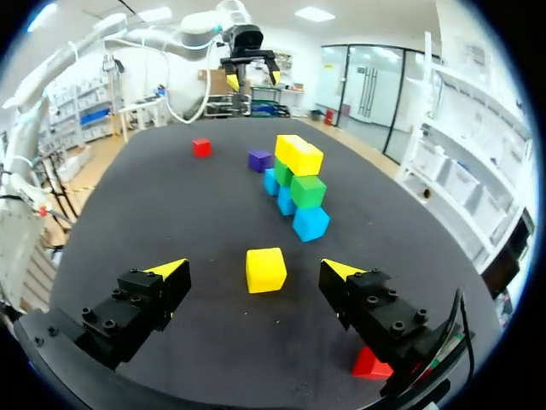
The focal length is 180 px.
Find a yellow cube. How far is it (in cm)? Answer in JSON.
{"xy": [266, 269], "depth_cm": 13.8}
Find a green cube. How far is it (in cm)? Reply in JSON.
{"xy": [308, 190], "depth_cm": 18.8}
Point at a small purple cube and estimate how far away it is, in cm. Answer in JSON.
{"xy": [260, 160], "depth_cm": 31.0}
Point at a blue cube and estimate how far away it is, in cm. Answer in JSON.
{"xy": [311, 221], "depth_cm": 19.2}
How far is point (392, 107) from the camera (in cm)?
252.8
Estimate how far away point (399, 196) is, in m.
0.308
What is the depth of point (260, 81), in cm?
381.8
